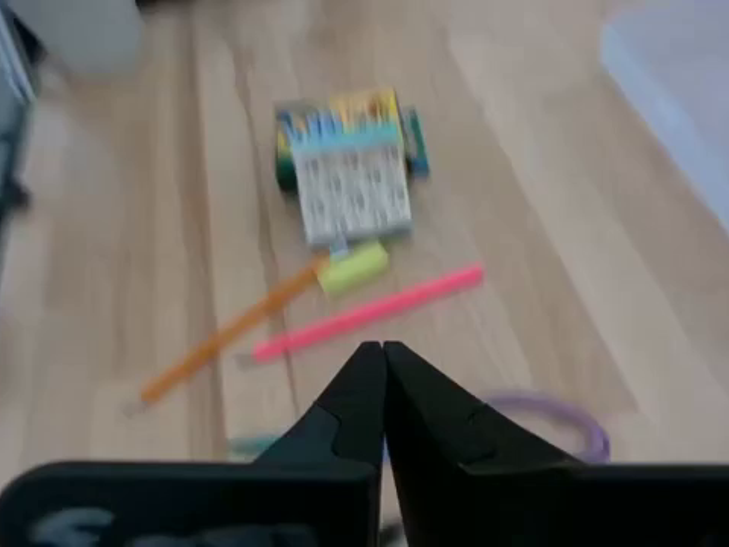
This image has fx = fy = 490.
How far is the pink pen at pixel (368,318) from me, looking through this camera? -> 323mm
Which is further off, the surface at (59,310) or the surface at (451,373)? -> the surface at (59,310)
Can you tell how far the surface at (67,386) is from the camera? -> 323mm
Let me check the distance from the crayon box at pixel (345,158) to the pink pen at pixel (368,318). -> 113mm
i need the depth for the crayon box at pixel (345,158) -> 345mm
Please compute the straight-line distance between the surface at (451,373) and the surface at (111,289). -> 255mm
